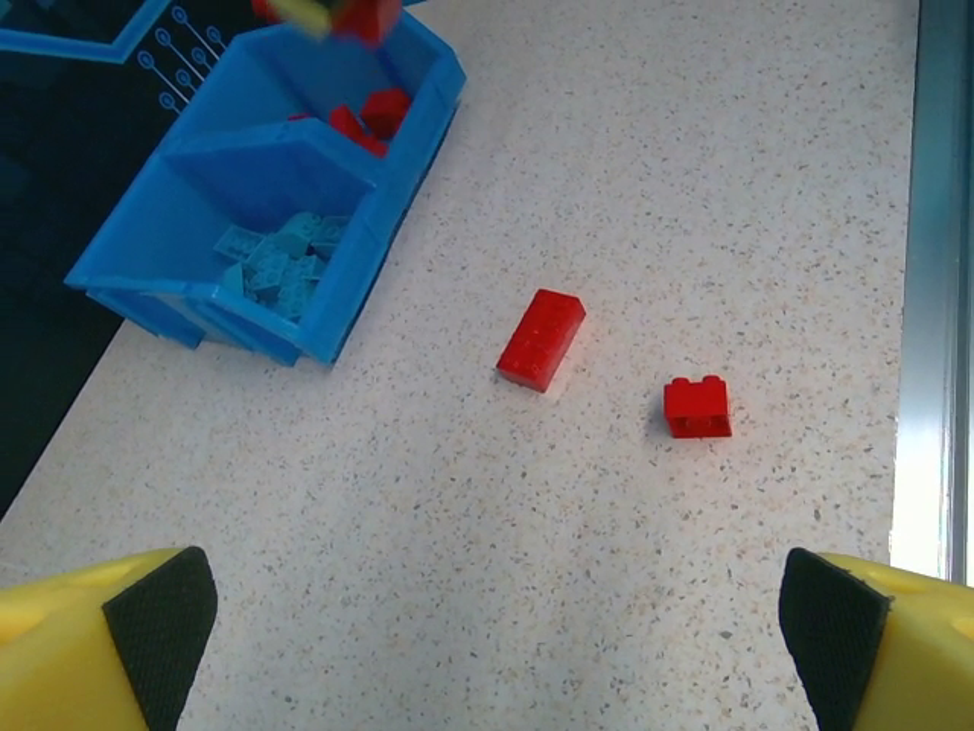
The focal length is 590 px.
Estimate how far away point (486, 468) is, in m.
0.38
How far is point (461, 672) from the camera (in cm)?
32.1
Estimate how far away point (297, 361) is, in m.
0.49
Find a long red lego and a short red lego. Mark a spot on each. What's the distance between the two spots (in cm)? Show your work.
Long red lego: pixel (539, 343), depth ≈ 37.9 cm
Short red lego: pixel (694, 407), depth ≈ 30.6 cm
Offset across the image ≈ 8.2 cm
Depth offset = 37.9 - 30.6 = 7.3 cm
Distance = √(offset across the image² + depth offset²) = √(8.2² + 7.3²) = 11.0 cm
